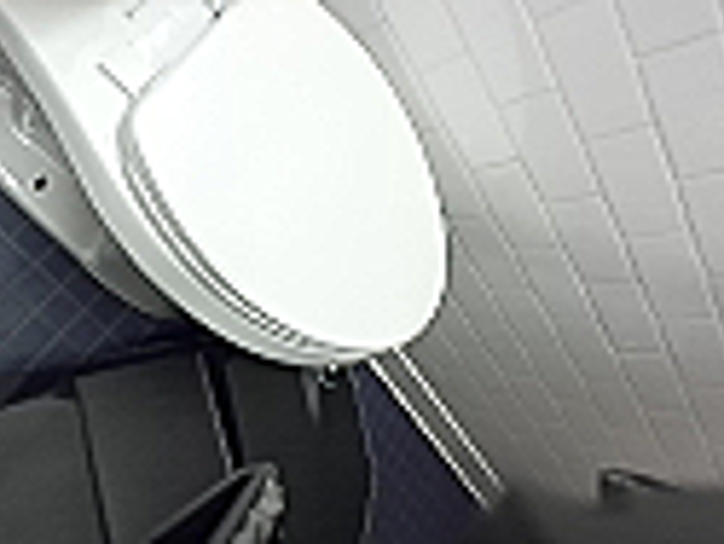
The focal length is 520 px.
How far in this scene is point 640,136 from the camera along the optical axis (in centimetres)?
60.3

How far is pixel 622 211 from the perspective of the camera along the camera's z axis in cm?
68.1

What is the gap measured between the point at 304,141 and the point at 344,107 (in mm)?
94

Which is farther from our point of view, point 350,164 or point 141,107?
point 350,164

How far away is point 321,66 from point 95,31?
0.26 meters

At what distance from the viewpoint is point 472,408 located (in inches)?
48.84

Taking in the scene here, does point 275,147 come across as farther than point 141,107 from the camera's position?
Yes

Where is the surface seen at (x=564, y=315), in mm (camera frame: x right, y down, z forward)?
(330, 72, 867)

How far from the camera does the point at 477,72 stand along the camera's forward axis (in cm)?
64.0

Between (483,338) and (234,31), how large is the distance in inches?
28.10

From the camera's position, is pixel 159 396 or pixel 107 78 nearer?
pixel 107 78

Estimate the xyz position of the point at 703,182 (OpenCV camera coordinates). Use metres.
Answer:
(0.383, -0.101, 0.606)

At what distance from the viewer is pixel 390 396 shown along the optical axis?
52.70 inches

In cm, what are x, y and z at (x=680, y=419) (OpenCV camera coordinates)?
(54.2, 25.3, 90.6)

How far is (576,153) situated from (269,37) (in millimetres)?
390

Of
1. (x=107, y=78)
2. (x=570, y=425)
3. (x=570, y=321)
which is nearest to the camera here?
(x=107, y=78)

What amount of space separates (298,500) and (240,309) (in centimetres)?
36.5

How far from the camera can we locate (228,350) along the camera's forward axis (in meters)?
0.71

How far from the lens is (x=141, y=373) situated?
2.154ft

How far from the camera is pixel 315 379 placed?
800 mm

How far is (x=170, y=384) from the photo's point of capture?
2.225 feet

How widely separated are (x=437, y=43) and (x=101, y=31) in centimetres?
37.4

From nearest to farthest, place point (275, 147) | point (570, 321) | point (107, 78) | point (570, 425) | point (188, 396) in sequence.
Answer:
point (107, 78) → point (275, 147) → point (188, 396) → point (570, 321) → point (570, 425)
